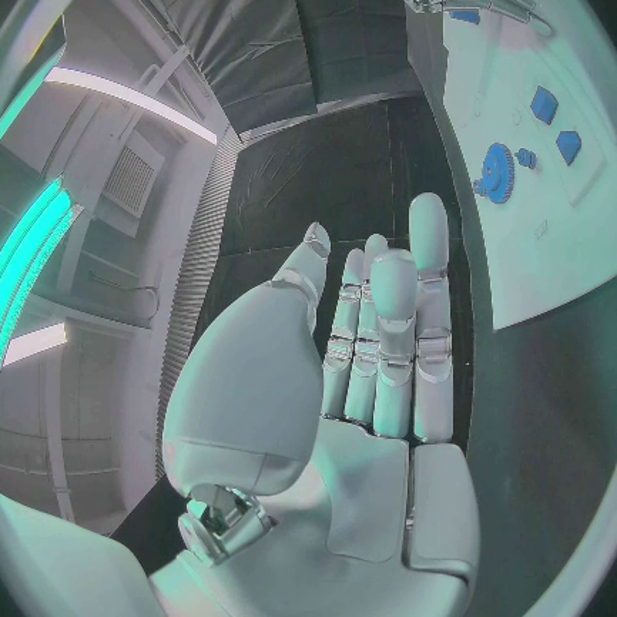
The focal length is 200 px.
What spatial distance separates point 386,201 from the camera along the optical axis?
74.8 cm

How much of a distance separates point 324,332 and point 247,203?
0.829 meters

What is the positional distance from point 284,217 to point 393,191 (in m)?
0.546

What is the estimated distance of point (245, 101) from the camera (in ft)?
3.223

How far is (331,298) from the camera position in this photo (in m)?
0.773

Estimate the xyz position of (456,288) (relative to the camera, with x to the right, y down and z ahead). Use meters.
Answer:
(0.543, -0.056, 0.587)

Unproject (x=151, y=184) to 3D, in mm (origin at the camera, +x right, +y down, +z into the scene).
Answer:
(-1893, -1193, 1694)

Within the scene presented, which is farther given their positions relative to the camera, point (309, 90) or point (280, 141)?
point (280, 141)

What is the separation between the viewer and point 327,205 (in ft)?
2.839

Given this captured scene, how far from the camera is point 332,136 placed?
92.0 cm

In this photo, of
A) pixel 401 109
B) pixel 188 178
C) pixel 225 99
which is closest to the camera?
pixel 401 109

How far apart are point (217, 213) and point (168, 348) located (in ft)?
3.044

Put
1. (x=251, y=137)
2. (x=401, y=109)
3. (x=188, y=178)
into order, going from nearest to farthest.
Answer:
1. (x=401, y=109)
2. (x=251, y=137)
3. (x=188, y=178)

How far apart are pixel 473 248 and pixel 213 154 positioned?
6.894ft

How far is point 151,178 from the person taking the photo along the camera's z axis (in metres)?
1.669

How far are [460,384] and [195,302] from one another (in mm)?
1476

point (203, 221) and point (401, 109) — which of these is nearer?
point (401, 109)

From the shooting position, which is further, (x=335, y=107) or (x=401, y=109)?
(x=335, y=107)

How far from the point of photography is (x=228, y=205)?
1191 millimetres

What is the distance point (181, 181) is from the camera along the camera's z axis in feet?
5.651

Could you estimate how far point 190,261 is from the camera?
1.314 m

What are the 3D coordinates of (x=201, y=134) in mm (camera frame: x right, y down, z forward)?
(-1072, -1395, 1465)

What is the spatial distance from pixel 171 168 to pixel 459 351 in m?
3.107
